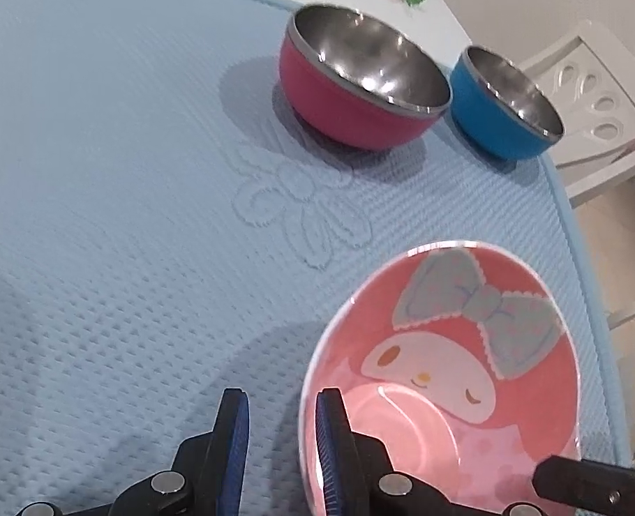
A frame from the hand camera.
Query: camera to the point at x=610, y=226 distance pls
Give it in centimeters.
Result: Relative to the camera, the point at x=610, y=226 sits at a depth of 228.1 centimetres.
Query: Is the distance from the camera to the point at x=40, y=270 greater than the distance to the point at x=456, y=50? Yes or no?
Result: no
Query: Going by depth from the camera, is the point at x=132, y=409 the nearer one relative to the point at x=315, y=80? Yes or no?
Result: yes
Query: Tell me the distance from the viewpoint to the point at x=562, y=437. Give it in centimeters.
Result: From the lens, the point at x=562, y=437 is about 15.4 centimetres away.
